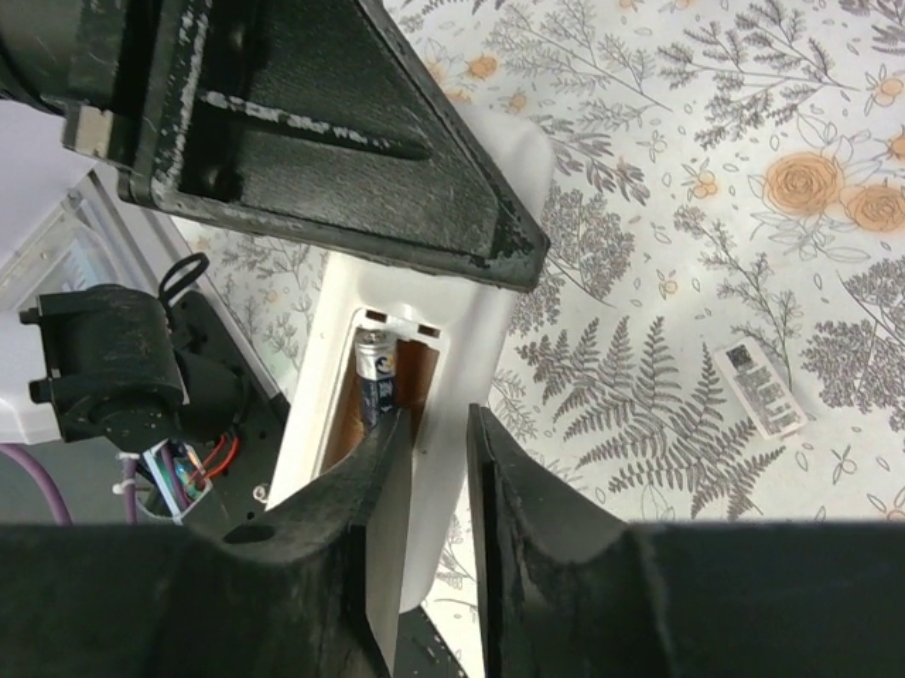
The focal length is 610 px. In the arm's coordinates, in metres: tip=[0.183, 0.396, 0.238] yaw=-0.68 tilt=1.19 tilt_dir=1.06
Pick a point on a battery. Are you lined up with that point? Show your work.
Battery: at (375, 345)
Going straight down, the gripper lands at: (438, 420)
Gap right in the picture ≈ -0.011 m
Gap up in the picture ≈ 0.017 m
Picture right, in the arm's axes = (cos(yaw), sin(yaw)) = (cos(-0.68), sin(-0.68)) = (0.778, -0.629)
Picture up, in the arm's axes = (-sin(yaw), cos(yaw)) = (0.629, 0.778)
Move = gap right · picture right + gap up · picture up = -0.011 · (0.778, -0.629) + 0.017 · (0.629, 0.778) = (0.002, 0.020) m
New position = tip + move = (0.183, 0.396) + (0.002, 0.020) = (0.185, 0.416) m
Distance to move = √(0.002² + 0.020²) = 0.02010 m
Lined up (within 0.02 m)? 0.02010 ≥ 0.02, so no
